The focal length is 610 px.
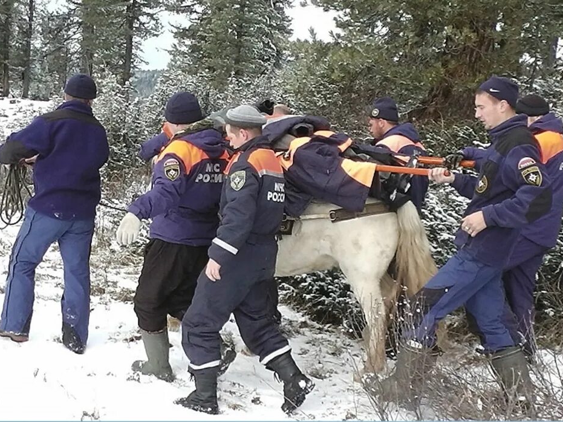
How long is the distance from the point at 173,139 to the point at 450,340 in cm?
306

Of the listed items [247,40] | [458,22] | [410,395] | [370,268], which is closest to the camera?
[410,395]

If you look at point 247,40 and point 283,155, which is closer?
point 283,155

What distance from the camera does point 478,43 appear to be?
8586 mm

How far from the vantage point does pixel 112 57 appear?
85.5 feet

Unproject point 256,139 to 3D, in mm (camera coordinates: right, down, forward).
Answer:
(-160, -446, 3843)

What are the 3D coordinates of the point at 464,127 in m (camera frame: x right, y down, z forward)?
(2.43, -1.11, 8.18)

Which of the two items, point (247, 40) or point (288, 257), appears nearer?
point (288, 257)

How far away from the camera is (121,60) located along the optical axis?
27.2m

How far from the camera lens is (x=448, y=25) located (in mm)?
8340

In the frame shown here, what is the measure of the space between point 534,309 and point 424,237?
1223 mm

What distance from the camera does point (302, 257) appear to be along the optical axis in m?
4.94

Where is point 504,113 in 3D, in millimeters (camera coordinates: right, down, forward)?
(1382, -606, 3815)

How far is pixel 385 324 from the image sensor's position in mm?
4726

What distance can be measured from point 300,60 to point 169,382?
694 cm

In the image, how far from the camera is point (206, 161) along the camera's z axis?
4332 millimetres

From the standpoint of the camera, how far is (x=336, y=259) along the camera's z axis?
15.9 feet

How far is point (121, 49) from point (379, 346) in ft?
79.9

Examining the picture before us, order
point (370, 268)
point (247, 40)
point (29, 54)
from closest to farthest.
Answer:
point (370, 268) < point (247, 40) < point (29, 54)

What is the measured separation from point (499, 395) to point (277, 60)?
2031 cm

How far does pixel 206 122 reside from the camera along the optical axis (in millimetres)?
4429

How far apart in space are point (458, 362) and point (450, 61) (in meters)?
5.61

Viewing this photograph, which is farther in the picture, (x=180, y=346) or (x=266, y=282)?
(x=180, y=346)
